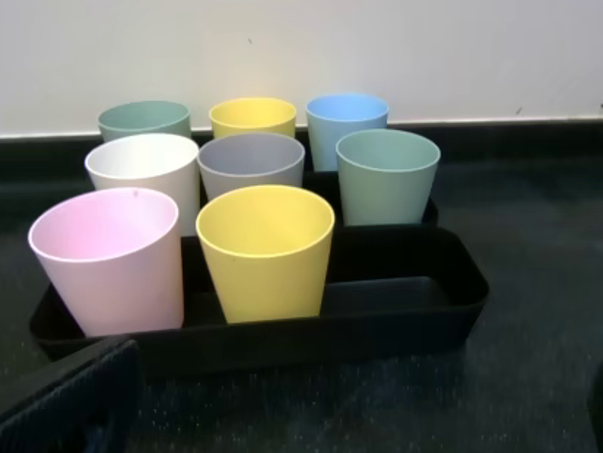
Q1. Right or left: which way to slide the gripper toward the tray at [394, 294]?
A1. right

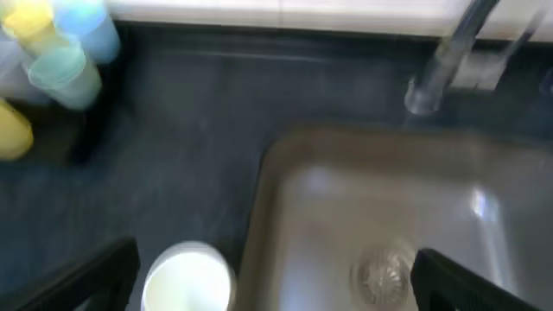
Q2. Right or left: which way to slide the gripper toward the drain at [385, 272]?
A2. right

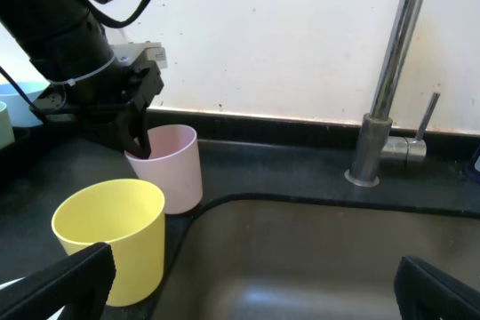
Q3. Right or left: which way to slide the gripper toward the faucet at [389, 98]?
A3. right

